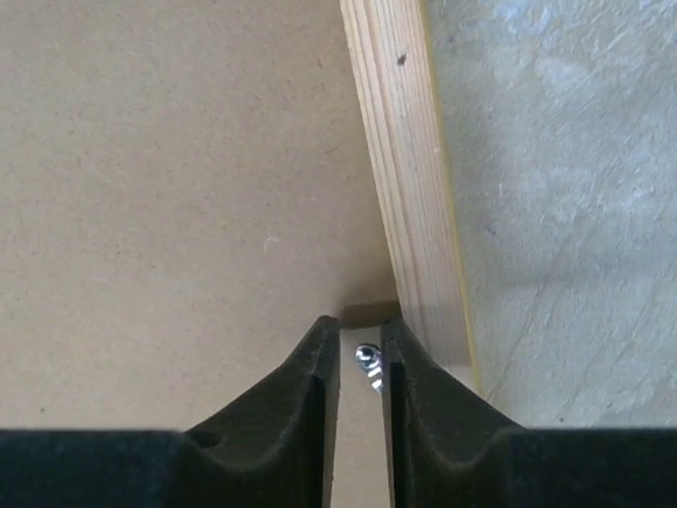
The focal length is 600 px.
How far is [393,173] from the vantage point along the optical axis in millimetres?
130

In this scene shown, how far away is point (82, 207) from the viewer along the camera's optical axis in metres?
0.156

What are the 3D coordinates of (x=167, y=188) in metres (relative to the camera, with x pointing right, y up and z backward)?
(-0.042, 0.016, -0.150)

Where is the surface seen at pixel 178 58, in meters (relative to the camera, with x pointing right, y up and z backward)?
(-0.036, 0.044, -0.136)

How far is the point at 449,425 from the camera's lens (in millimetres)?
79

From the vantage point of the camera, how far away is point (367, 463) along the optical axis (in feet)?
0.609

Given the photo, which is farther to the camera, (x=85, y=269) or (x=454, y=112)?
(x=85, y=269)

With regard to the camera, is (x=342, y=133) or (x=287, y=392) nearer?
(x=287, y=392)

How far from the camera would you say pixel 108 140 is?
0.147 metres

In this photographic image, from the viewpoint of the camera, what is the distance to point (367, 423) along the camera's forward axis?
0.581 feet

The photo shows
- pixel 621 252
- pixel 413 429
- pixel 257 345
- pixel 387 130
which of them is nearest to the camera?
pixel 413 429

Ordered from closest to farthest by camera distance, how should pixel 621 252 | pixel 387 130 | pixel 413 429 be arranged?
pixel 413 429
pixel 387 130
pixel 621 252

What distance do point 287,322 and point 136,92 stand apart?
6.9cm

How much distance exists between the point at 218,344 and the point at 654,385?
0.411ft

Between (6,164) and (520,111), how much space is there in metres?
0.128

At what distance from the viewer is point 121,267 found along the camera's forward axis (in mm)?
163

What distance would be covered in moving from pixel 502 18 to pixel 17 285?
145 millimetres

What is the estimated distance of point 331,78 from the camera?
13.3 centimetres

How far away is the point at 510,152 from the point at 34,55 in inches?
4.46

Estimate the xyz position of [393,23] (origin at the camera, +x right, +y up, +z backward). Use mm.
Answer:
(11, 45, -118)

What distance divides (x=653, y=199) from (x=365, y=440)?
106 millimetres

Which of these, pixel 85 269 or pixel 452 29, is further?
pixel 85 269

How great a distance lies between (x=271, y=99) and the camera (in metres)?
0.137
